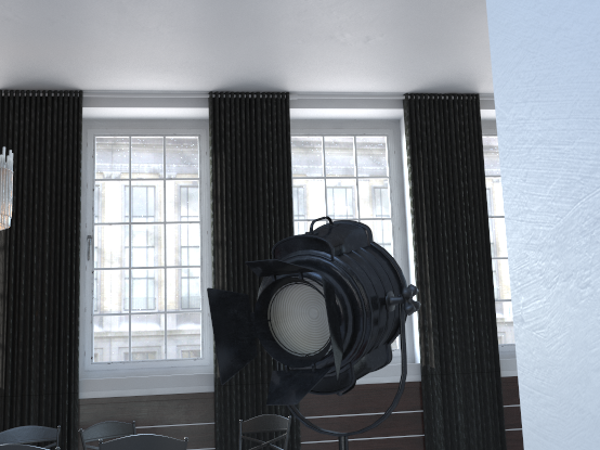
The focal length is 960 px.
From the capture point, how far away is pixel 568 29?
241 centimetres

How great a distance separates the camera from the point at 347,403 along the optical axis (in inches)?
283

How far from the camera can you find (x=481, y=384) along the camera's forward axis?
730cm

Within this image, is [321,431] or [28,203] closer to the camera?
[321,431]

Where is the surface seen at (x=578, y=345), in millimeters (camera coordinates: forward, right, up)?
(2388, 693, -298)

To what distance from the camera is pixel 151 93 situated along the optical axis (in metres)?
7.24

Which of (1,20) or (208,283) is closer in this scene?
(1,20)

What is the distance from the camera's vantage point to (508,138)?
274 cm

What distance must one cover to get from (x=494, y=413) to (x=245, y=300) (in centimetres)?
550

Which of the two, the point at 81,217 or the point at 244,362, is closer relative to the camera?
the point at 244,362

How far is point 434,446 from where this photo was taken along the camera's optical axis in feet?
23.5

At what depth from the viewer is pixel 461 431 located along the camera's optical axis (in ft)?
23.7

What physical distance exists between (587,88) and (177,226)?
5510 millimetres

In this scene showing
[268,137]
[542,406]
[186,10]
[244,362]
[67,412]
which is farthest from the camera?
[268,137]

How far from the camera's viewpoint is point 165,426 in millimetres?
6982

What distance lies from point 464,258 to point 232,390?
202 centimetres

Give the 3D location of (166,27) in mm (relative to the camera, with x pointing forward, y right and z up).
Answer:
(5897, -827, 1219)

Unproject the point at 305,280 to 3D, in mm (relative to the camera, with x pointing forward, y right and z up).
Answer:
(2225, 14, -126)

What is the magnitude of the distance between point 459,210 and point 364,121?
1122 millimetres

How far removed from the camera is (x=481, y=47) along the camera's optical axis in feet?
21.2

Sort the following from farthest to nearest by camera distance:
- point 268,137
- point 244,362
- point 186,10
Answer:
point 268,137 → point 186,10 → point 244,362

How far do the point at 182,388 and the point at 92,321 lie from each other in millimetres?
896

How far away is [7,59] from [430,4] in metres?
2.83
